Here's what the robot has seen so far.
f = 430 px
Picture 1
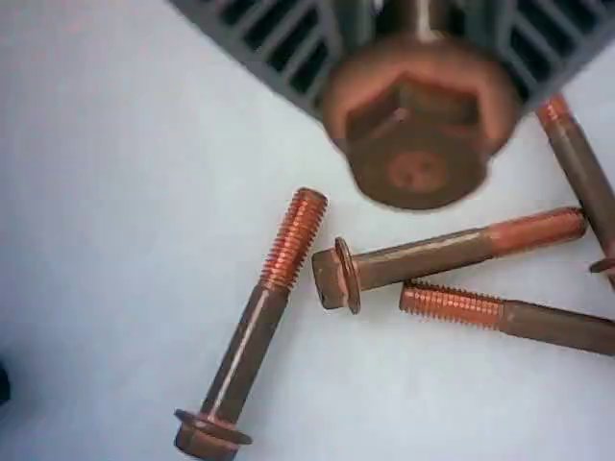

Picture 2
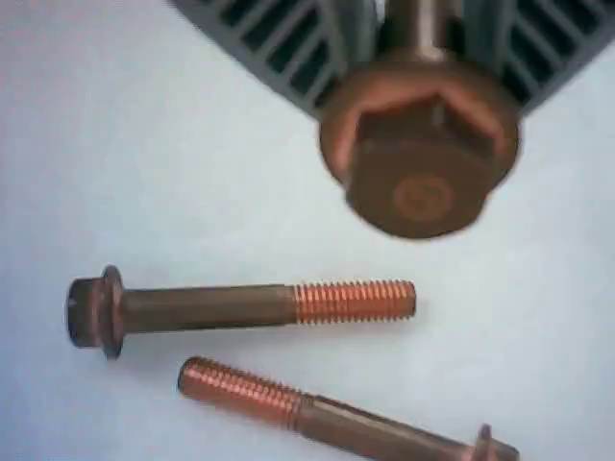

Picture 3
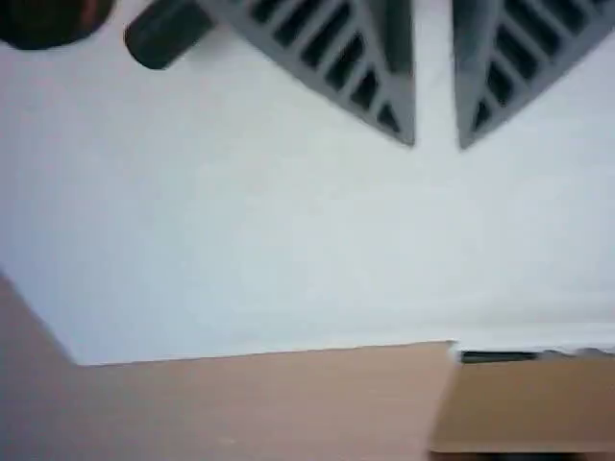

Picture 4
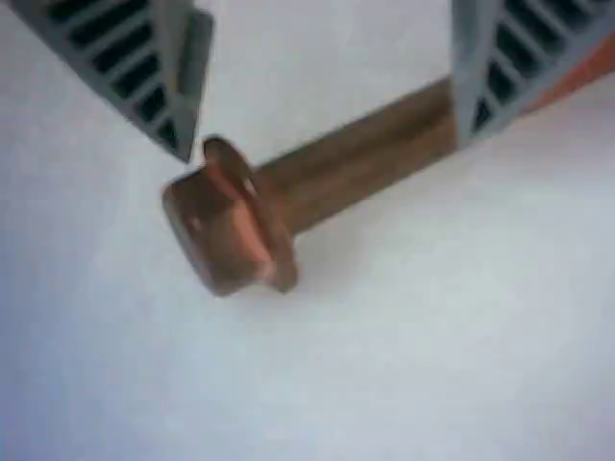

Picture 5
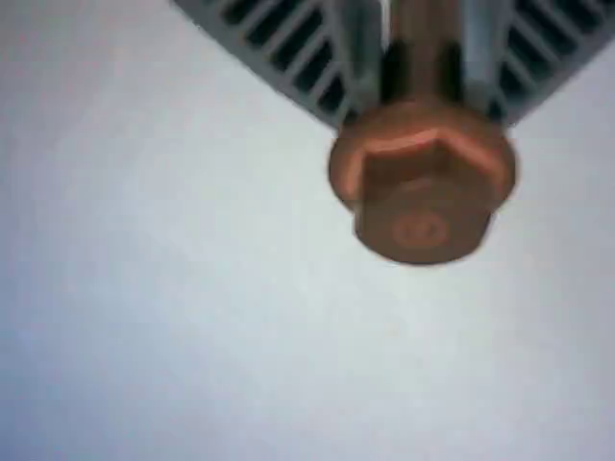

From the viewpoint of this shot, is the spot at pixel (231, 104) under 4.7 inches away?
No

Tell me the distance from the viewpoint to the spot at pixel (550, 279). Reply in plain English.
Approximately 9.0 inches.

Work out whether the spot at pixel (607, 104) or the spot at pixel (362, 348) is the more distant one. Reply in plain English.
The spot at pixel (362, 348) is further away.

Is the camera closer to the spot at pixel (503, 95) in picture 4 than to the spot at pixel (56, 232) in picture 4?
Yes

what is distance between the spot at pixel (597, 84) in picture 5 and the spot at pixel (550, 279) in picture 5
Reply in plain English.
Roughly 3.8 inches in a straight line.

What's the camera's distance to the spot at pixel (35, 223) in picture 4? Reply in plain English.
That's 5.7 inches.

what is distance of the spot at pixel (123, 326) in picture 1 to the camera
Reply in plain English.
11.1 inches or so.

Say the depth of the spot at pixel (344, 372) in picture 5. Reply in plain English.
I'd say 10.8 inches.

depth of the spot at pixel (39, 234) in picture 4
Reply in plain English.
Its depth is about 5.8 inches.

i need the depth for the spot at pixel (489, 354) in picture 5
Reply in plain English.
Somewhere near 9.9 inches.

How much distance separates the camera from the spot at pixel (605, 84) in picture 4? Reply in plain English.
Around 5.4 inches.

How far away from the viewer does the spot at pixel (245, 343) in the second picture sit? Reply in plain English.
The depth is 10.3 inches.

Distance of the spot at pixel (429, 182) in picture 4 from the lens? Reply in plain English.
5.8 inches.

